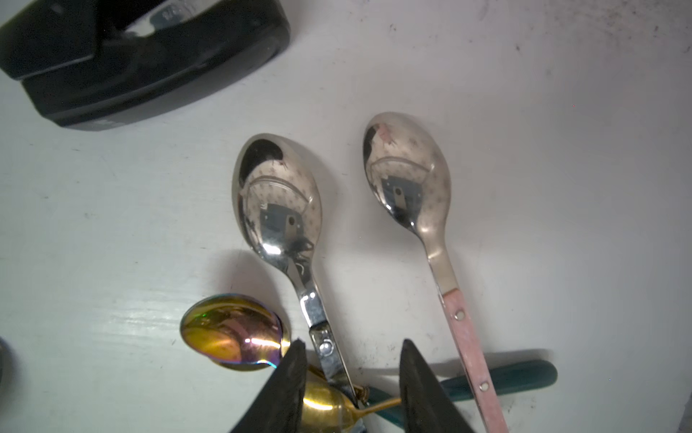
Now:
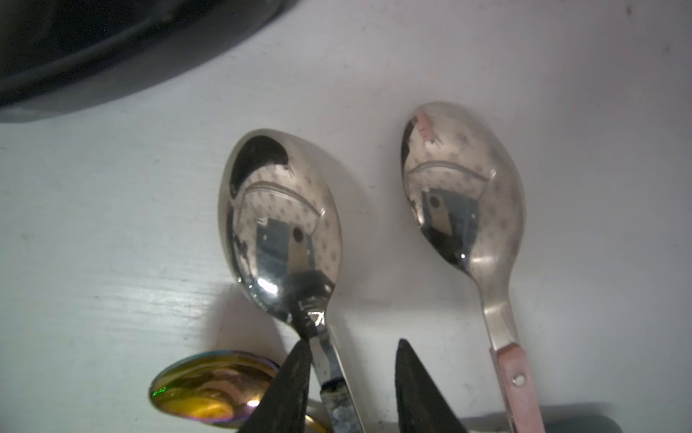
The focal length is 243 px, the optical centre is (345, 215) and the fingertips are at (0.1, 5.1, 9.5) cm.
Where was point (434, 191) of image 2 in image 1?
[393, 179]
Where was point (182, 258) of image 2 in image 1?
[203, 231]
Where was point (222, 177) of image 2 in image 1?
[234, 169]
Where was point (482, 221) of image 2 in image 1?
[424, 198]
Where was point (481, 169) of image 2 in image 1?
[425, 163]
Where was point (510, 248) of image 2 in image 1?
[443, 215]
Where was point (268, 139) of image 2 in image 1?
[267, 141]
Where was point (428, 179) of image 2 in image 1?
[386, 169]
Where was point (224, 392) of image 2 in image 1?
[234, 331]
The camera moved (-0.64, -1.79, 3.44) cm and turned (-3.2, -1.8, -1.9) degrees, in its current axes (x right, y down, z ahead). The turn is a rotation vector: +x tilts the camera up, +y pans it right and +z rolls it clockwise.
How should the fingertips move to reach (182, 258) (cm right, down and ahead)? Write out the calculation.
In image 1: (203, 231)
Lens distortion: small
Without the rotation = (203, 231) rotated by (3.2, 1.8, 1.9) degrees = (213, 213)
Parallax in y = 213 - 258 = -45 px
Pixels from centre = 213 - 215 = -2 px
Depth = (focal length * move down - pixels from centre * move ahead) / parallax = (243 * (-1.79) - (-2) * 3.44) / (-45) = (-434.97 - (-6.88)) / (-45) = -428.09 / (-45) = 9.5 cm
Right of the camera = (x - centre x) * depth / focal length = (182 - 345) * 9.5 / 243 = -6.4 cm
Down from the camera = (y - centre y) * depth / focal length = (258 - 215) * 9.5 / 243 = 1.7 cm
From the fingertips = (right, down, depth) - fingertips = (-6.4, 1.7, 9.5) - (0.1, 5.1, 9.5) = (-6.5, -3.4, 0.0) cm
Between the fingers? no
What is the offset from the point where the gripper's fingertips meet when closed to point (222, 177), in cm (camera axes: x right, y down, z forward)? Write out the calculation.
In image 1: (234, 169)
Lens distortion: small, but non-square pixels can throw off triangulation
Depth ~ 8.2 cm
Right of the camera = (x - centre x) * depth / focal length = (222 - 345) * 8.2 / 243 = -4.2 cm
Down from the camera = (y - centre y) * depth / focal length = (177 - 215) * 8.2 / 243 = -1.3 cm
From the fingertips = (right, down, depth) - fingertips = (-4.2, -1.3, 8.2) - (0.1, 5.1, 9.5) = (-4.3, -6.4, -1.3) cm
Between the fingers? no
